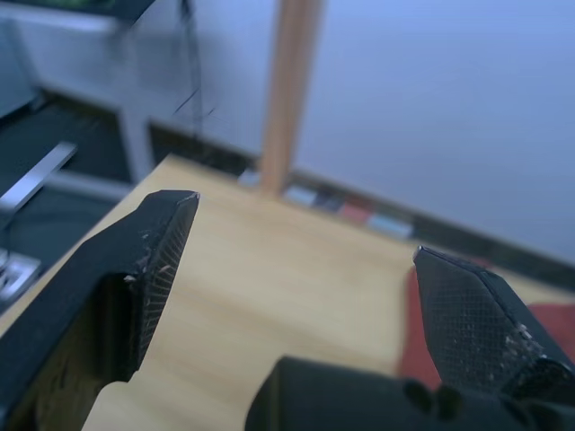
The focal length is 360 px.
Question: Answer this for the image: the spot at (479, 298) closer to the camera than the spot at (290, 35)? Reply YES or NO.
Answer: YES

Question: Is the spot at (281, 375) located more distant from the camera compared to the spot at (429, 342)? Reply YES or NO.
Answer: NO

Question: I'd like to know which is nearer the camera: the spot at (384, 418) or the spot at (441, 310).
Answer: the spot at (384, 418)

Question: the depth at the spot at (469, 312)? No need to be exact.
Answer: 0.08 m

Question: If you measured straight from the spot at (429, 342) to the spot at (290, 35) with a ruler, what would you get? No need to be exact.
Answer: 0.22 m

